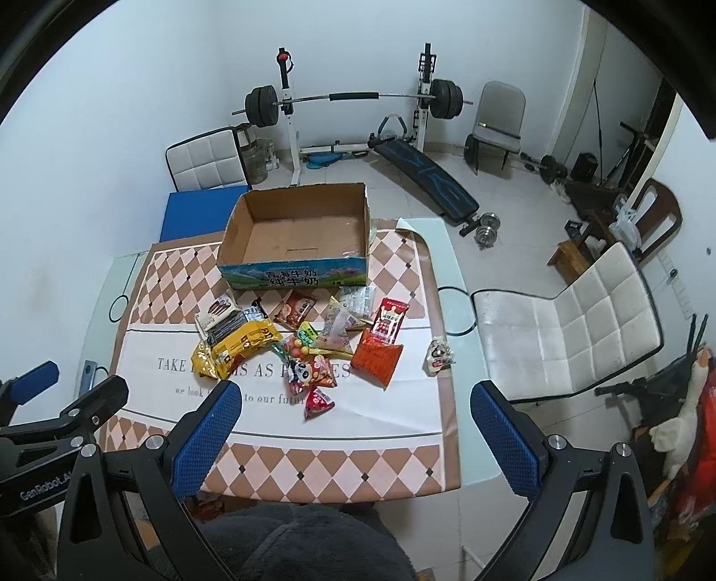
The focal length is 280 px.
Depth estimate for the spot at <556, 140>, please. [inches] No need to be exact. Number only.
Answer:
73
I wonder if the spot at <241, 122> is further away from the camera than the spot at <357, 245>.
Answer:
Yep.
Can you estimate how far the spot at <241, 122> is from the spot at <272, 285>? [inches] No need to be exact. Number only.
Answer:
74
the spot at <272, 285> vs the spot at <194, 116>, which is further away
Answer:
spot at <194, 116>
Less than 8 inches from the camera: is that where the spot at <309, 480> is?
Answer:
Nope.
